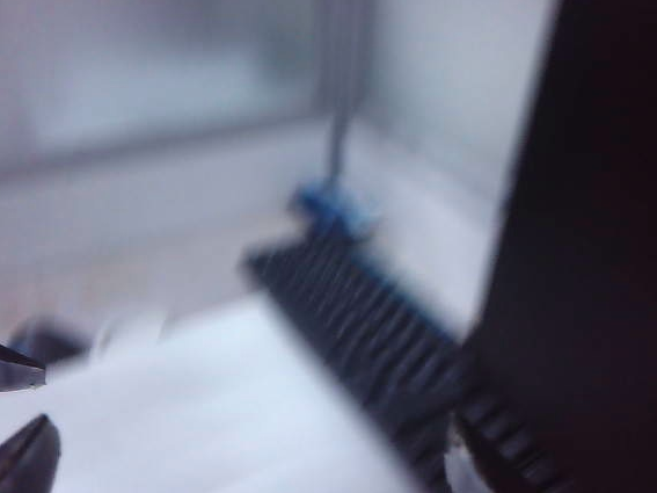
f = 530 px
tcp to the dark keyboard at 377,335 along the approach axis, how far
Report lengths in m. 0.318 m
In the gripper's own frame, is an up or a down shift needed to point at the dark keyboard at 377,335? down
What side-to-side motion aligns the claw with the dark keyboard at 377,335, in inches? right 3.0 in
